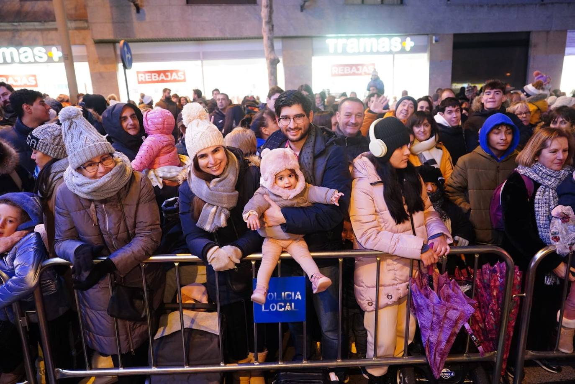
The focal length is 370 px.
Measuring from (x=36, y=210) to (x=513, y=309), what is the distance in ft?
12.4

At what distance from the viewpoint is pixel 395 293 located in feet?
9.37

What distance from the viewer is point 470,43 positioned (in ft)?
59.3

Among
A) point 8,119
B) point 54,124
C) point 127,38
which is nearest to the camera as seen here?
point 54,124

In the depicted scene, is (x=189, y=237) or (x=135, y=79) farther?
(x=135, y=79)

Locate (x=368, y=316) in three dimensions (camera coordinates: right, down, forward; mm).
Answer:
(643, 985, 2949)

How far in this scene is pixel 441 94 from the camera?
338 inches

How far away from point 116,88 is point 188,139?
16426 millimetres

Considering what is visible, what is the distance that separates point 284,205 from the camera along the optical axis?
2.75 metres

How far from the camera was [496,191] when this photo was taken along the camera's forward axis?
3.47 meters

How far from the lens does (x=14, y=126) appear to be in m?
4.83

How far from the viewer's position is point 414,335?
3.29 meters

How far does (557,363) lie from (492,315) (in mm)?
1309

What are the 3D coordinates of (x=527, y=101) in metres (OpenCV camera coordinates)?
(4.71, -1.78, 7.30)

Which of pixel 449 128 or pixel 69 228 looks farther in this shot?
pixel 449 128

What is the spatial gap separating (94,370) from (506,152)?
166 inches

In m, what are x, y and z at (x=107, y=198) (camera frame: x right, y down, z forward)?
(-1.35, 0.05, 2.78)

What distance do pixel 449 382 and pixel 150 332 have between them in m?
2.41

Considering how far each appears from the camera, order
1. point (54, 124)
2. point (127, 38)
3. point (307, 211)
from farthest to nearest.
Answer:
point (127, 38) → point (54, 124) → point (307, 211)

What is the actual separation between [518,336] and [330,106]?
836cm

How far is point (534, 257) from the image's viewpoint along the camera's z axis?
273 cm

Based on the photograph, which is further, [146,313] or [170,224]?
[170,224]

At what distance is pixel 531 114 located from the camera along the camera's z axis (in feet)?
21.2
